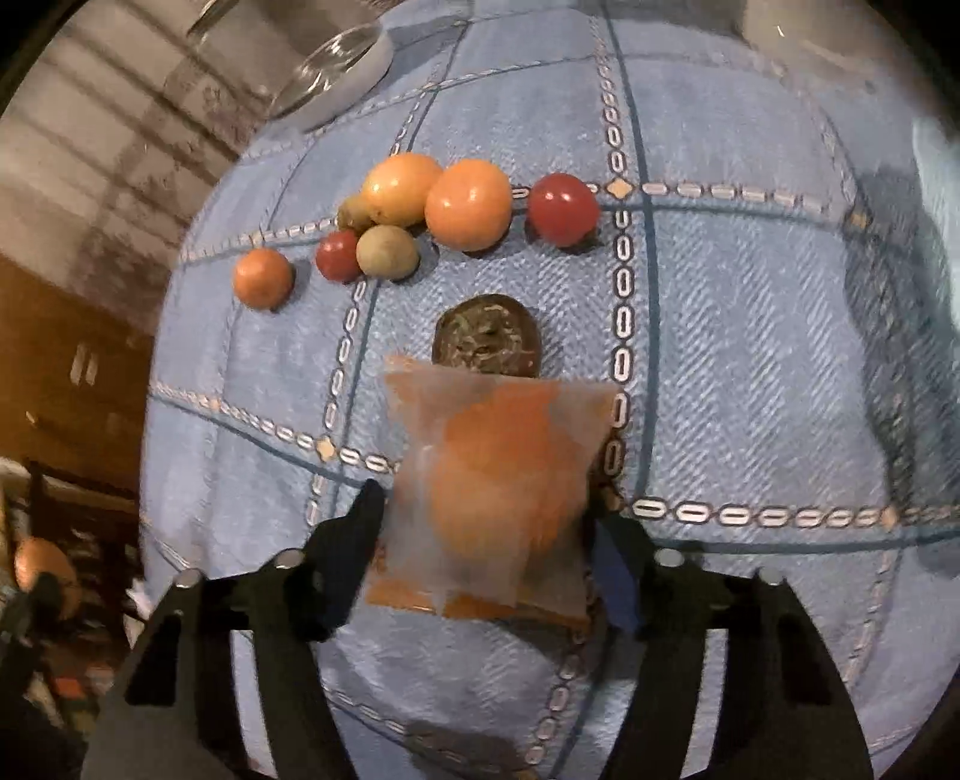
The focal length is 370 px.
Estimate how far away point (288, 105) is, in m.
0.243
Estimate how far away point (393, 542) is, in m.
0.104
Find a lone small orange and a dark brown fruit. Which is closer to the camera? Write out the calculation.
Lone small orange: pixel (263, 278), depth ≈ 18.2 cm
Dark brown fruit: pixel (488, 336), depth ≈ 12.1 cm
Comparison: 12.1 < 18.2
Closer: dark brown fruit
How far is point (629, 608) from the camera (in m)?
0.066
